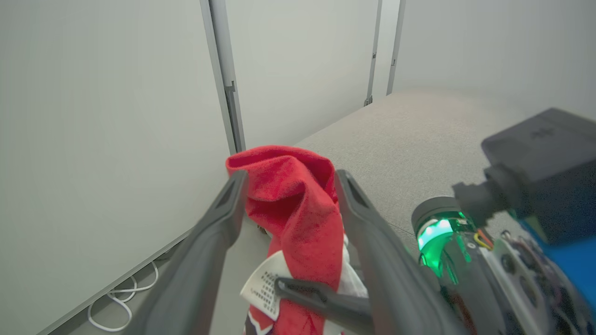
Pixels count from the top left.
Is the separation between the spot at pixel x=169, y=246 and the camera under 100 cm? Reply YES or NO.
YES
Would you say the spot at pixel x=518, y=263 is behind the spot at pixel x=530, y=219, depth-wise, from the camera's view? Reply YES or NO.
YES
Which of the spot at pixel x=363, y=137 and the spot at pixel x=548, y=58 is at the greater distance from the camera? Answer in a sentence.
Comparing how far the spot at pixel x=363, y=137 and the spot at pixel x=548, y=58 are from the camera, the farther is the spot at pixel x=548, y=58.
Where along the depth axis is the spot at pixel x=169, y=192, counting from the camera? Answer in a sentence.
The spot at pixel x=169, y=192 has a depth from the camera of 65.6 cm.
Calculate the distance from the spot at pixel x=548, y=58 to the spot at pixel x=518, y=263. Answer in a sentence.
Between the spot at pixel x=548, y=58 and the spot at pixel x=518, y=263, the distance is 136.7 cm.
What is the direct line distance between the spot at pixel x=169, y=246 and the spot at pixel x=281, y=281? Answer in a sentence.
Measured point to point, the spot at pixel x=169, y=246 and the spot at pixel x=281, y=281 are 74.2 cm apart.
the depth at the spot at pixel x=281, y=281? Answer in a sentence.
The distance between the lens and the spot at pixel x=281, y=281 is 11.6 cm.
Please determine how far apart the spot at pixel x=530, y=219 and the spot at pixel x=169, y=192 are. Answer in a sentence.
Taking depth into account, the spot at pixel x=530, y=219 and the spot at pixel x=169, y=192 are 74.4 cm apart.
